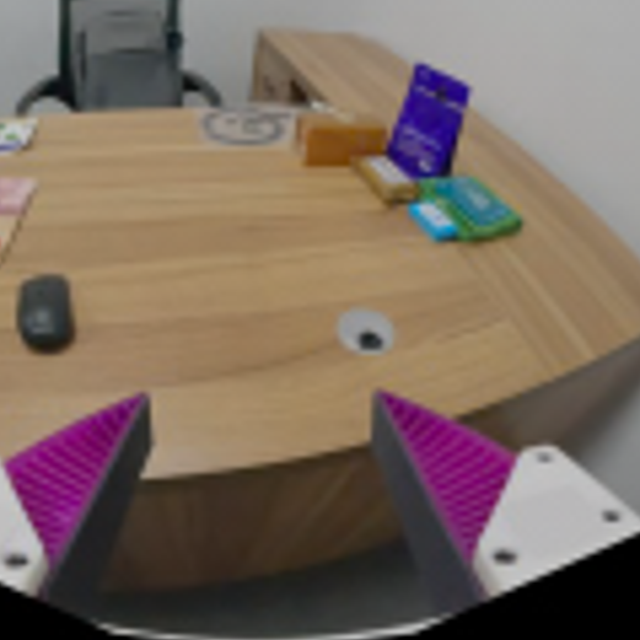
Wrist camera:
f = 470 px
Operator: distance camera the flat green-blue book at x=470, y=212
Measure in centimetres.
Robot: 71.9 centimetres
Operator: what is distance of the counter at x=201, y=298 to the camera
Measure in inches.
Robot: 20.6 inches
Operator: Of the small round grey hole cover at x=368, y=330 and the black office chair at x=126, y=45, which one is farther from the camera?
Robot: the black office chair
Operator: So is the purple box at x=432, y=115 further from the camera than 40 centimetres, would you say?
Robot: yes
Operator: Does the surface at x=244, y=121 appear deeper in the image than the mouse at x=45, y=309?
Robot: yes
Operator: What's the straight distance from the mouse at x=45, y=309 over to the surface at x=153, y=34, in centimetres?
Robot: 119.0 centimetres
